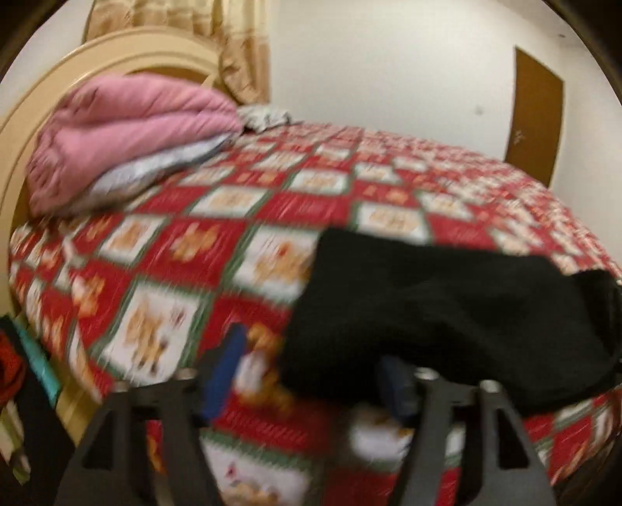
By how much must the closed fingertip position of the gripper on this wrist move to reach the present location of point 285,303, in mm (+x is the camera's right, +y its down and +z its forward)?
(-13, -9, 33)

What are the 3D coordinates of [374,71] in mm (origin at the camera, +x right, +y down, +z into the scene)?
(636, -1767, 1555)

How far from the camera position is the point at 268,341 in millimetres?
144

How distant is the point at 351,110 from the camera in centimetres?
183.0

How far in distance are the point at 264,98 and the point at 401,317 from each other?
183.3 cm

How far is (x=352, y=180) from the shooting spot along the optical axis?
0.349 metres

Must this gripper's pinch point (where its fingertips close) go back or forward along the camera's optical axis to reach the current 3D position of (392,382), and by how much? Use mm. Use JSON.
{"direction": "back", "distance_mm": 57}

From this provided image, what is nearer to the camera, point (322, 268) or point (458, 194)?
point (322, 268)

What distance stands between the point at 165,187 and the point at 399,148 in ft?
2.332

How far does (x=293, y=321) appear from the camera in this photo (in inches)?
5.37

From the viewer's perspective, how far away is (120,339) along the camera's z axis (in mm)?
139

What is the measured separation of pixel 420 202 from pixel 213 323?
30.2cm

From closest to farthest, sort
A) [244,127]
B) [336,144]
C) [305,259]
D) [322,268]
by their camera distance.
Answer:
[322,268] < [305,259] < [336,144] < [244,127]

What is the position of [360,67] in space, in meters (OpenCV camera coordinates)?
(0.508, -1.795, 1.558)

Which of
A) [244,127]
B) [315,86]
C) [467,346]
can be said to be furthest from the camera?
[315,86]

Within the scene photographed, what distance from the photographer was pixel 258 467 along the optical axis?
0.094 metres

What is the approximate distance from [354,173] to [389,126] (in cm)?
199.2

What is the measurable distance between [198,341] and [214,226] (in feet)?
0.420

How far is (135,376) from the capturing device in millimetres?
123

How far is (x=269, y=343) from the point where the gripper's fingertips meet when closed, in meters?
0.028

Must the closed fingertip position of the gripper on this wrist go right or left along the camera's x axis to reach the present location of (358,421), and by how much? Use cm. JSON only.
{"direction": "right", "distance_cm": 3.0}

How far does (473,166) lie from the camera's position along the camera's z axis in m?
0.679

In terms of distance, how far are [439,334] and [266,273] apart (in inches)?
5.14

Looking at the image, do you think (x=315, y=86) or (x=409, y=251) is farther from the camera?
(x=315, y=86)

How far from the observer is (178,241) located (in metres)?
0.213

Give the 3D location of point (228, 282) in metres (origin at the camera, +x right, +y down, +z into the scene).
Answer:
(-0.059, 0.013, 0.177)

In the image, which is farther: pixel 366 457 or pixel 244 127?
pixel 244 127
